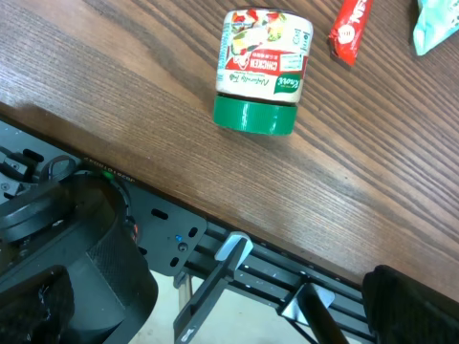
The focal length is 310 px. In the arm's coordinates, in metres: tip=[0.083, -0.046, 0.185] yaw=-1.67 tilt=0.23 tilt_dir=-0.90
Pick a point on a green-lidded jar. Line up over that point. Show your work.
Green-lidded jar: pixel (267, 34)
Where the gripper would land: (185, 144)
Offset right in the image ≈ 0.054 m
Offset up in the image ≈ 0.088 m
Image right, in the arm's axes = (cos(yaw), sin(yaw)) = (cos(-1.67), sin(-1.67)) = (-0.099, -0.995)
Image up, in the arm's axes = (-sin(yaw), cos(yaw)) = (0.995, -0.099)
Move = offset right × image right + offset up × image up = 0.054 × (-0.099, -0.995) + 0.088 × (0.995, -0.099) = (0.082, -0.062) m
Target = tip + move = (0.083, -0.046) + (0.082, -0.062) = (0.165, -0.108) m
Distance to move = √(0.082² + (-0.062)²) = 0.103 m
Lined up to begin with (within 0.02 m)? 0.103 ≥ 0.02, so no
